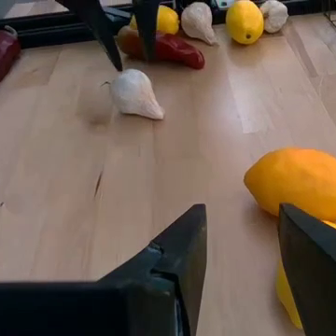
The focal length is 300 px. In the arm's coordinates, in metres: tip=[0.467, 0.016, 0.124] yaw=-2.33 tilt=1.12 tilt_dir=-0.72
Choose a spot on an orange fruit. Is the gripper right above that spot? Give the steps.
Orange fruit: at (298, 183)
Where the gripper would land: (242, 323)
Gap right in the picture ≈ 0.043 m
Gap up in the picture ≈ 0.075 m
Picture right, in the arm's axes = (cos(yaw), sin(yaw)) = (cos(-2.33), sin(-2.33)) = (-0.688, -0.725)
Picture up, in the arm's axes = (-sin(yaw), cos(yaw)) = (0.725, -0.688)
Move = gap right × picture right + gap up × picture up = 0.043 × (-0.688, -0.725) + 0.075 × (0.725, -0.688) = (0.025, -0.083) m
New position = tip + move = (0.467, 0.016) + (0.025, -0.083) = (0.492, -0.067) m
Length of the move = √(0.025² + (-0.083)²) = 0.087 m
Lined up (within 0.02 m)? 0.087 ≥ 0.02, so no
